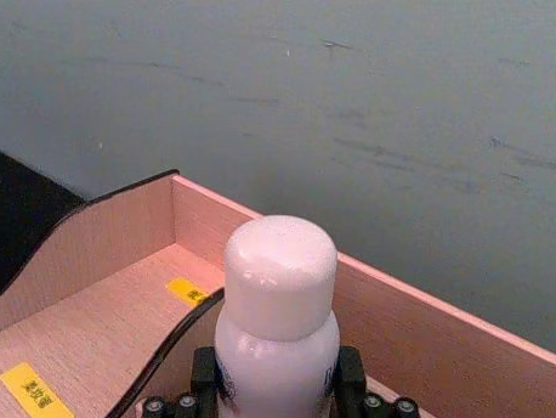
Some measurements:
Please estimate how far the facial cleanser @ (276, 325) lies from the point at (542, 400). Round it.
0.14 meters
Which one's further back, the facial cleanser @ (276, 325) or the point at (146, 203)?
the point at (146, 203)
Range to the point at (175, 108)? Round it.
0.41 meters
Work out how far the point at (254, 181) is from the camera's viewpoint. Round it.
0.39 meters
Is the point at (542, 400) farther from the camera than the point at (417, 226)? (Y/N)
N
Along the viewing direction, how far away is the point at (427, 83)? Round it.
0.27 meters
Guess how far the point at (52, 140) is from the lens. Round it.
0.57 meters
